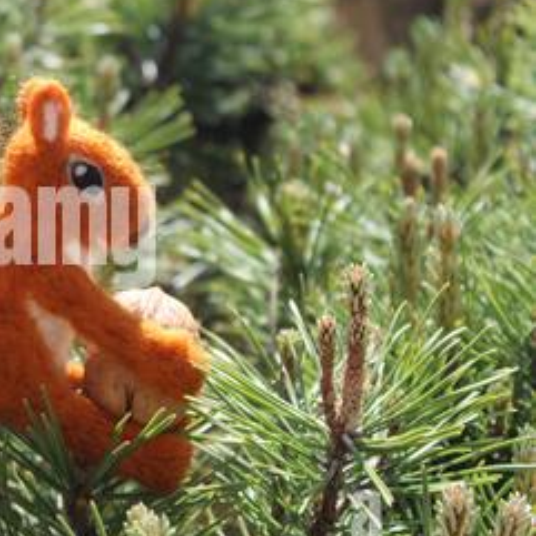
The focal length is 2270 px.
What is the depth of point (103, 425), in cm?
65.1
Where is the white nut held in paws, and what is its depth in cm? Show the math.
Location: (118, 376)
Edges: (114, 414), (163, 292)
Apparent size = √((163 - 114)² + (414 - 292)²) = 131 px
Actual size ≈ 3.8 cm
Depth = focal length × actual size / apparent size = 2270 × 3.8 / 131 = 65.8 cm
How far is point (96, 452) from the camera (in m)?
0.653
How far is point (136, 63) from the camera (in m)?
1.019
